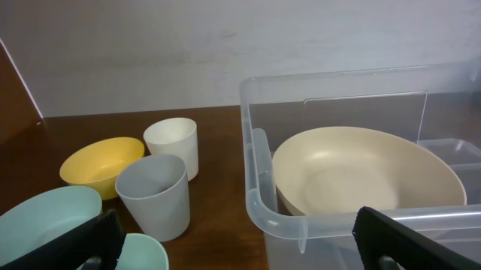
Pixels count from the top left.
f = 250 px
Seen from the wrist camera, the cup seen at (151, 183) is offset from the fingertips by 11.0 cm to the left.
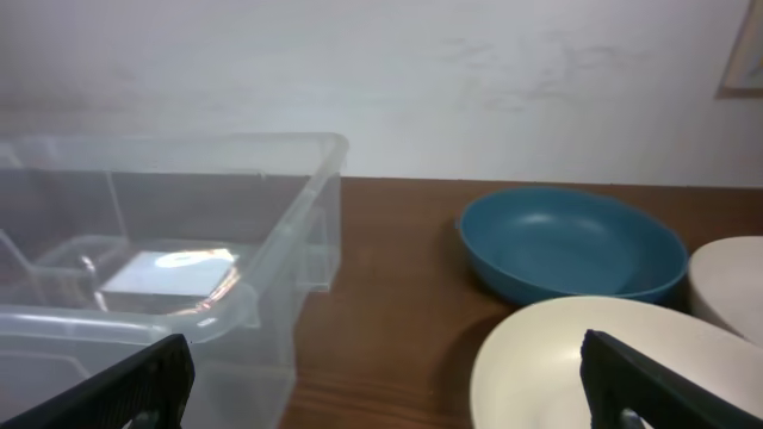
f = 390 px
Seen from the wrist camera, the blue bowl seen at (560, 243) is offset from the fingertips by 19.5 cm to the right.
